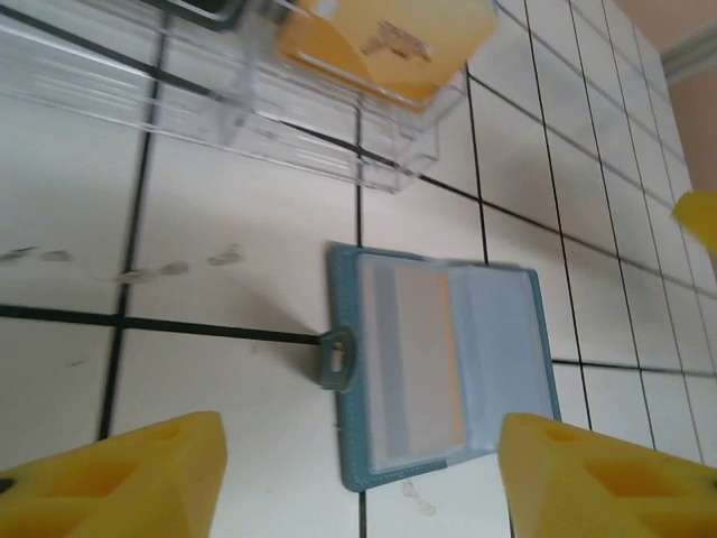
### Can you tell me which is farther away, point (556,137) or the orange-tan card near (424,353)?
The more distant is point (556,137).

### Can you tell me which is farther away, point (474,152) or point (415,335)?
The more distant is point (474,152).

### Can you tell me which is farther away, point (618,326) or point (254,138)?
The more distant is point (618,326).

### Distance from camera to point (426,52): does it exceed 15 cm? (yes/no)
Yes.

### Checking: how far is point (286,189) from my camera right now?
Its depth is about 19.7 cm.

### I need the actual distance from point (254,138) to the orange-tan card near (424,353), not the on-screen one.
About 12.6 cm, straight-line.

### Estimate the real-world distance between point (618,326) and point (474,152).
roughly 20.2 cm

